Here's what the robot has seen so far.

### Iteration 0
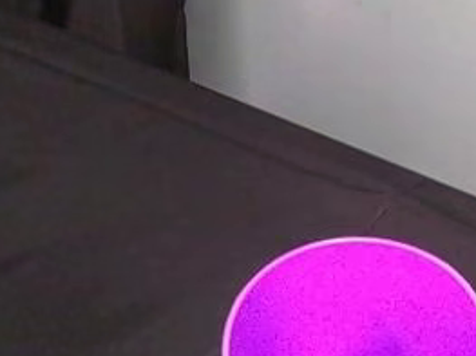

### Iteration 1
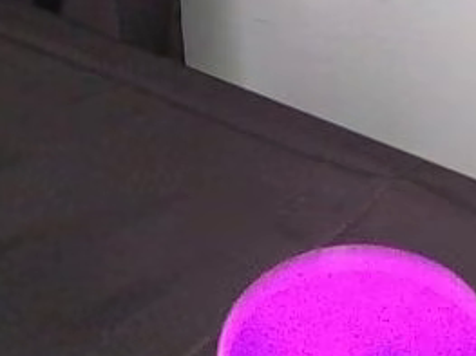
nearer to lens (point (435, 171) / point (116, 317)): point (116, 317)
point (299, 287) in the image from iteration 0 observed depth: 179 millimetres
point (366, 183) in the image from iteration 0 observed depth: 495 millimetres
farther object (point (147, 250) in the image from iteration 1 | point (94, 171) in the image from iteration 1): point (94, 171) in the image from iteration 1
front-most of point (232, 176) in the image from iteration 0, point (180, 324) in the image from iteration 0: point (180, 324) in the image from iteration 0
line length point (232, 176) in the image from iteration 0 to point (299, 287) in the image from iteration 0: 337 millimetres
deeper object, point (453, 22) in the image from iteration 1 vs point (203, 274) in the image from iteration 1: point (453, 22) in the image from iteration 1
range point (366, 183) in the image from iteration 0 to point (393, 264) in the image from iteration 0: 325 millimetres
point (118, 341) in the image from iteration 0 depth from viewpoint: 389 millimetres
